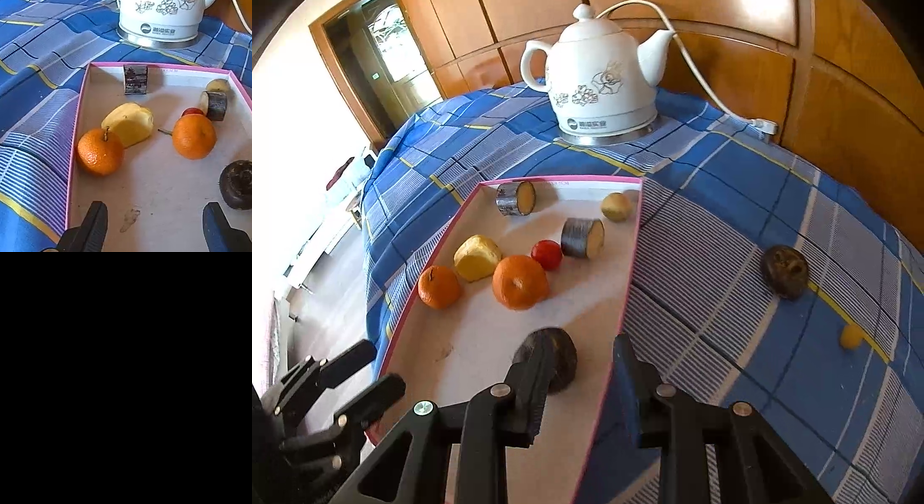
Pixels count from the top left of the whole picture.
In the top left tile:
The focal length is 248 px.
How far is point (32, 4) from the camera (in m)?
0.528
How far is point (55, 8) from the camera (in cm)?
50.1
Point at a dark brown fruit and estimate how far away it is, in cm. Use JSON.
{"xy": [243, 184], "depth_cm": 19.4}
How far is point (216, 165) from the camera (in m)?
0.236
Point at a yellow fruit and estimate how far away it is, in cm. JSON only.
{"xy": [129, 123], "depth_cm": 23.0}
